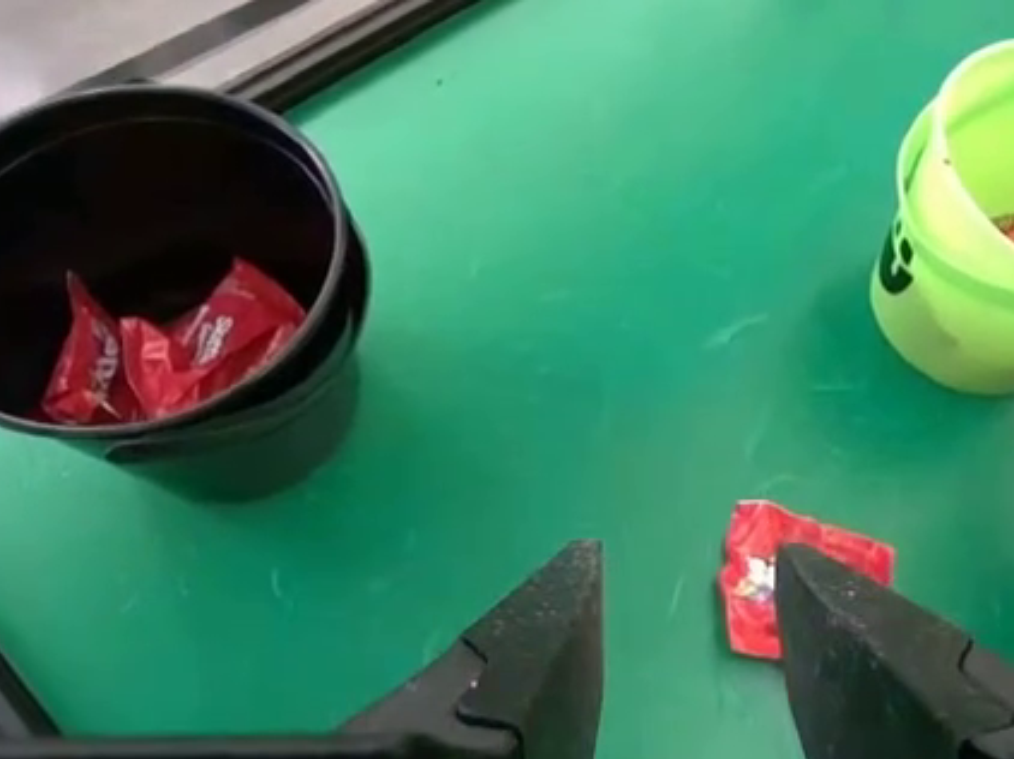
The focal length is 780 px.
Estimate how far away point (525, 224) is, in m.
0.428
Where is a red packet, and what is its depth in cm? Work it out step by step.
Location: (191, 359)
Opposite edges: (128, 379), (287, 295)
Size in the image = sqrt((287 - 128)**2 + (379 - 295)**2) = 180 px
Real size ~ 7.7 cm
Distance from the camera = focal length * real size / size in the image = 780 * 7.7 / 180 = 33.4 cm
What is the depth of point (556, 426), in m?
0.382
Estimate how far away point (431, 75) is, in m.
0.464
